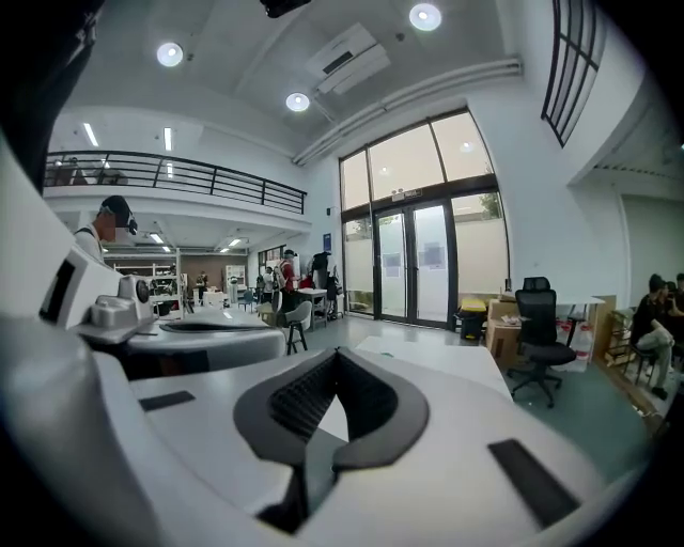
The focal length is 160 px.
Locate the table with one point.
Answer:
[449, 358]

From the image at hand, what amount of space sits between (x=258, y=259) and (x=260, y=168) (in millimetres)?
3474

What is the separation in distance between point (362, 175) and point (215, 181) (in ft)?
11.523

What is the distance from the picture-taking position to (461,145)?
7.232 ft

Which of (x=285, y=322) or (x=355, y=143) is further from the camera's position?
(x=355, y=143)

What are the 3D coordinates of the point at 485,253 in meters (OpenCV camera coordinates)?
(2.481, -0.261, 2.175)

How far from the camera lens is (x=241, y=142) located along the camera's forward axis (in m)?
3.096

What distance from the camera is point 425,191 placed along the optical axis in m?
2.746

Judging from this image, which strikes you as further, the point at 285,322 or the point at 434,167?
the point at 434,167

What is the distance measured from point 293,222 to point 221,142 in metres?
2.800

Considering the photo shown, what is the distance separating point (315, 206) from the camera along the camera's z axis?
14.539 ft

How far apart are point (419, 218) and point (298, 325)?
9.470ft

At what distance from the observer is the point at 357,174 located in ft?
12.770

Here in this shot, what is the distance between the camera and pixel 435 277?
2.764 meters

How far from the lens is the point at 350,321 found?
11.739ft

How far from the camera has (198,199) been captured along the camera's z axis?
246.0 cm

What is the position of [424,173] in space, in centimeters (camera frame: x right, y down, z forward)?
(173.0, -193.8, 276.5)

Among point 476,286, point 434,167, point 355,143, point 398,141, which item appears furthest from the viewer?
point 355,143
